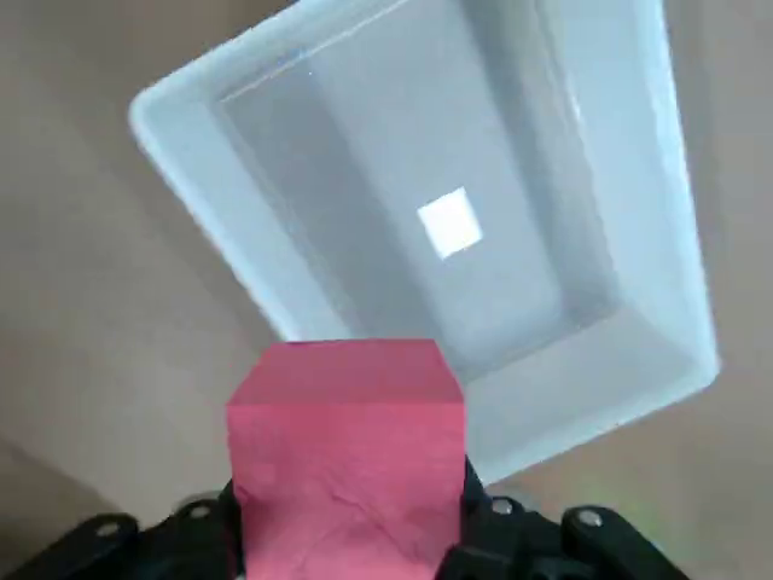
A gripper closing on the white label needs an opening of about 4 cm.
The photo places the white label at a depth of 36 cm.
